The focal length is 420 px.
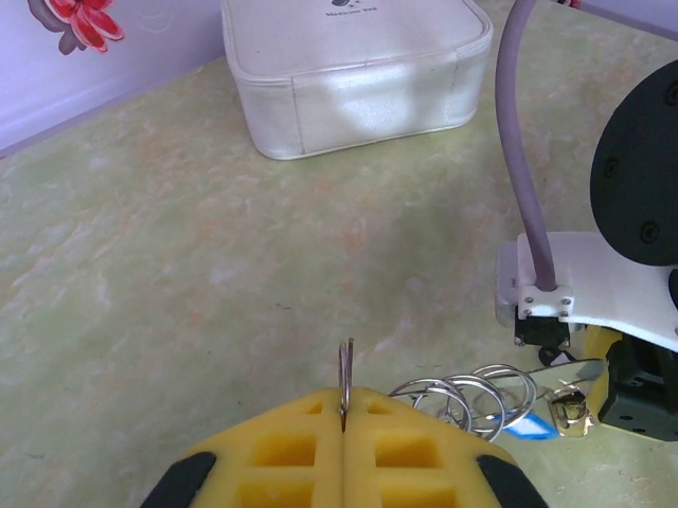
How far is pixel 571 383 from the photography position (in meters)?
0.251

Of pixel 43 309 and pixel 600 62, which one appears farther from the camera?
pixel 600 62

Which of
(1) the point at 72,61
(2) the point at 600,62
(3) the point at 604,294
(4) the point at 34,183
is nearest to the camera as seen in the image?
(3) the point at 604,294

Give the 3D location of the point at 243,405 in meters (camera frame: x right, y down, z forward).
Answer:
(-0.066, 0.106, 0.287)

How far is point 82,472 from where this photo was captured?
0.877ft

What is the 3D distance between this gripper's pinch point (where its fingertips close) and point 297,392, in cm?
21.0

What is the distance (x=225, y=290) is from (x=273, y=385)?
0.093 m

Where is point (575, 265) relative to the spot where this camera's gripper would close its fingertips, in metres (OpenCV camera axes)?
(0.107, -0.025, 0.094)

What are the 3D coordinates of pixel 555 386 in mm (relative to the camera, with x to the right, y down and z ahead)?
(133, 82, 254)

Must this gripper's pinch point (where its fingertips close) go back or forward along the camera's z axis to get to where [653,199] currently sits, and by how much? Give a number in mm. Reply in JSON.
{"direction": "forward", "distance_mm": 25}

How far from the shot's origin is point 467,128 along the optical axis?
0.450m

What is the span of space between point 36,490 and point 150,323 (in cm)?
12.4

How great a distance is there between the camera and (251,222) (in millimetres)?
386

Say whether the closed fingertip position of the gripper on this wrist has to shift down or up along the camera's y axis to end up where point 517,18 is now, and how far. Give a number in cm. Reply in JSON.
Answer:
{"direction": "up", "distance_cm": 12.0}

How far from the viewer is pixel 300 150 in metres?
0.424

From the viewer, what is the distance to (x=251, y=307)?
1.093 ft

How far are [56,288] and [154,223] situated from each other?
9.7 centimetres

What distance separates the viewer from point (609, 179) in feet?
0.447

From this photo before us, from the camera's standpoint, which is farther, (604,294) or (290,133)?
(290,133)

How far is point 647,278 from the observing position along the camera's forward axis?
7.17 inches

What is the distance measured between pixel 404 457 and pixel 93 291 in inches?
13.91

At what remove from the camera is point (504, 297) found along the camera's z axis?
0.194 metres

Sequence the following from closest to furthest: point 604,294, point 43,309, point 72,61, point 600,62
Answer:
1. point 604,294
2. point 43,309
3. point 72,61
4. point 600,62

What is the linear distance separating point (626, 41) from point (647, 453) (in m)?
0.523

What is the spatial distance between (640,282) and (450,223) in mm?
199

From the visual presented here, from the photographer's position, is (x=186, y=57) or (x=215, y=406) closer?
(x=215, y=406)

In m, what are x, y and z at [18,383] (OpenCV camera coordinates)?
(-0.237, 0.096, 0.305)
